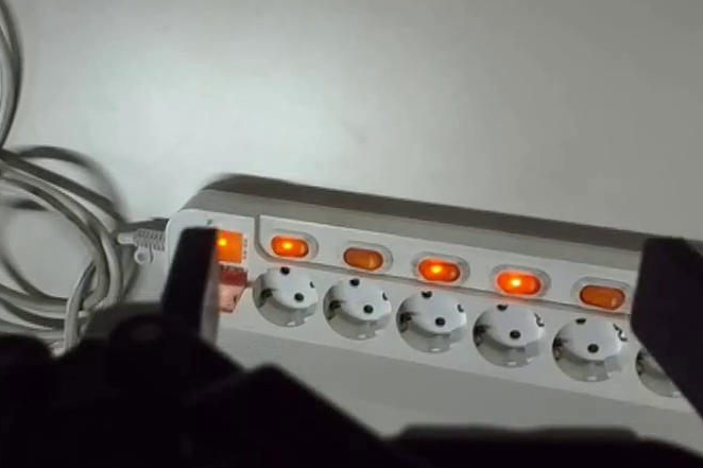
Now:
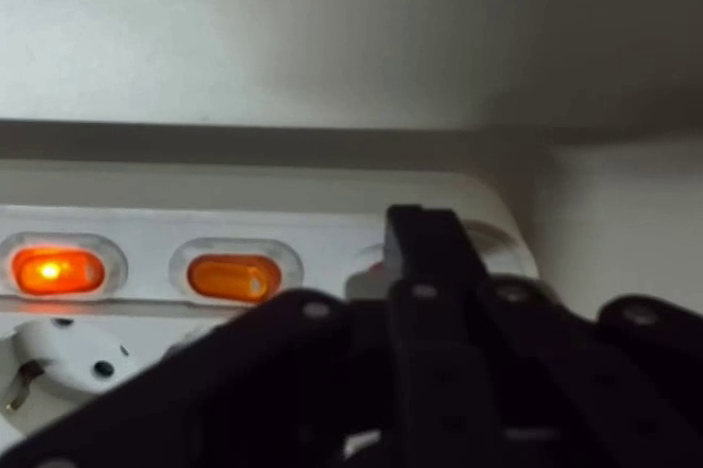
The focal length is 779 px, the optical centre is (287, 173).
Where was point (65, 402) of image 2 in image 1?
[493, 347]
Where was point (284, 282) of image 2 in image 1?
[625, 302]
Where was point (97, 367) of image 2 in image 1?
[511, 333]
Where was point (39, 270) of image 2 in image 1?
[510, 281]
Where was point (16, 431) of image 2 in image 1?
[481, 356]
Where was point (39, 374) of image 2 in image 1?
[483, 332]
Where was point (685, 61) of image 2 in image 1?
out of view
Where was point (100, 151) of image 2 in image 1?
[526, 230]
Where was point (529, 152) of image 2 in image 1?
out of view
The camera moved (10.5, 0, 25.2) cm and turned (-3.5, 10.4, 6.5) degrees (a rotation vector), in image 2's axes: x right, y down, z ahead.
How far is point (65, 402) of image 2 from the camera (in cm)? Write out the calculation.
Match in image 1: (493, 347)
Lens distortion: small
Corrected for the turn = (493, 347) rotated by (3.5, -10.4, -6.5) degrees = (361, 277)
Parallax in x = 361 − 65 = 296 px
Pixels from centre = 361 − 287 = 74 px
Depth = (focal length × move right − pixels from centre × move ahead) / parallax = (779 × 10.5 − 74 × 25.2) / 296 = (8179.5 − 1864.8) / 296 = 6314.7 / 296 = 21.3 cm
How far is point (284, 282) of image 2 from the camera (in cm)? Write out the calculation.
Match in image 1: (625, 302)
Lens distortion: small
Corrected for the turn = (625, 302) rotated by (3.5, -10.4, -6.5) degrees = (475, 219)
Parallax in x = 475 − 284 = 191 px
Pixels from centre = 475 − 287 = 188 px
Depth = (focal length × move right − pixels from centre × move ahead) / parallax = (779 × 10.5 − 188 × 25.2) / 191 = (8179.5 − 4737.6) / 191 = 3441.9 / 191 = 18.0 cm
